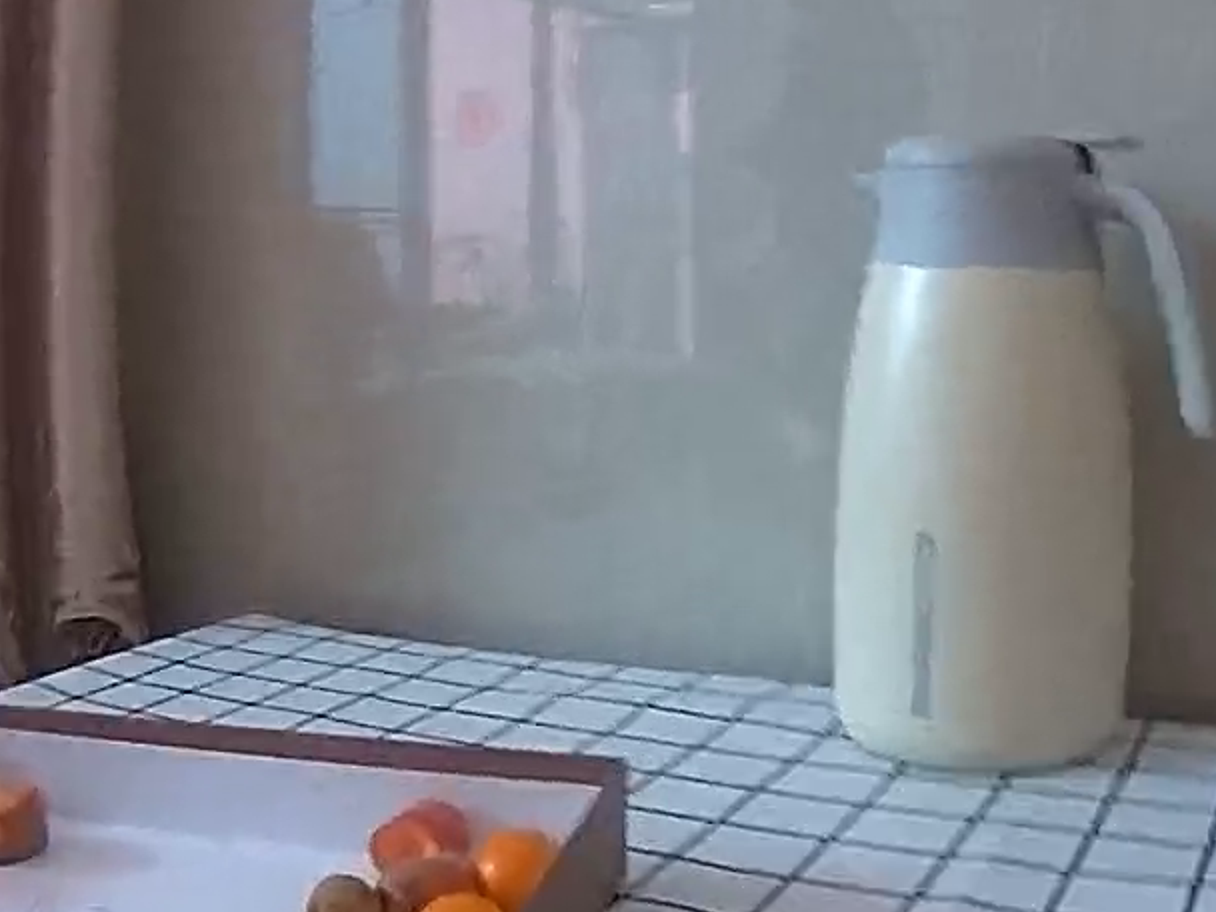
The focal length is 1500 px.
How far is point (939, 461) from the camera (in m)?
0.629
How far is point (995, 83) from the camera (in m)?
0.720
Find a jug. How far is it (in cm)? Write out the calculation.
Location: (981, 479)
Endpoints: (990, 773), (1056, 136)
Span in the image = √((1056 − 990)² + (773 − 136)²) = 640 px
Physical span ≈ 27.7 cm
Distance = focal length × physical span ÷ span in the image = 1500 × 27.7 ÷ 640 = 64.9 cm
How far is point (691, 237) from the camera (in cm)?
80.2
